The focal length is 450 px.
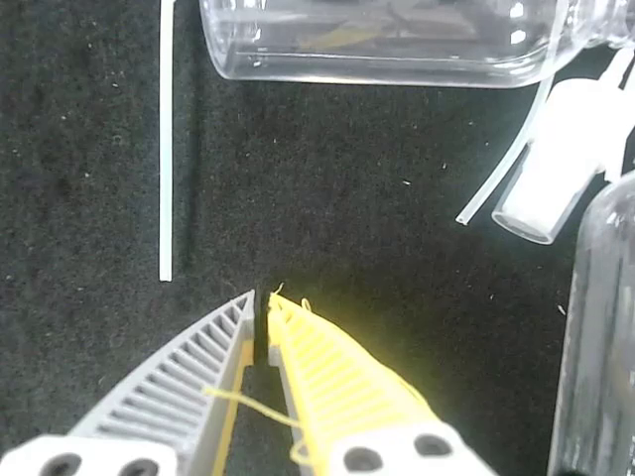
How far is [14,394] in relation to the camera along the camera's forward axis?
0.153 metres

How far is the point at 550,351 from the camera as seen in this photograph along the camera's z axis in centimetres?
13.9

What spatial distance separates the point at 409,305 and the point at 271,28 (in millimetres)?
96

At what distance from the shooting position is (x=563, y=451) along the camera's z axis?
13.9 cm

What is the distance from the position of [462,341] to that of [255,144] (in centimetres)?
8.9

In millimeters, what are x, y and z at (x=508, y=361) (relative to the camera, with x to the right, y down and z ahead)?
(62, 39, 139)

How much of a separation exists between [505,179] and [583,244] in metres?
0.030

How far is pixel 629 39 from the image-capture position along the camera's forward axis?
126mm

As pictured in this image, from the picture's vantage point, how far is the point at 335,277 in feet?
0.468

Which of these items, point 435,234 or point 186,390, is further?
point 435,234

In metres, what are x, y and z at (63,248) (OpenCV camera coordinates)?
(-0.080, 0.005, 0.149)

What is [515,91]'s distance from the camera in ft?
0.453

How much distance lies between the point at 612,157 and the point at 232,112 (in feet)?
0.375

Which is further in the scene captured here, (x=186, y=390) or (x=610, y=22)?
(x=610, y=22)

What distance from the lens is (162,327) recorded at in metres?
0.147

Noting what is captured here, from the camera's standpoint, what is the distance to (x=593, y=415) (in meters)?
0.136

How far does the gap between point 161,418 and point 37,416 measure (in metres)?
0.098

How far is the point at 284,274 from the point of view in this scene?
143 millimetres

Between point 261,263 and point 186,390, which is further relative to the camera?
point 261,263

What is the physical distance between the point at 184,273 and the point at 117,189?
0.035 meters

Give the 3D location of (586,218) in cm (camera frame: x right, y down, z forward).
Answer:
(8.5, -0.5, 13.7)
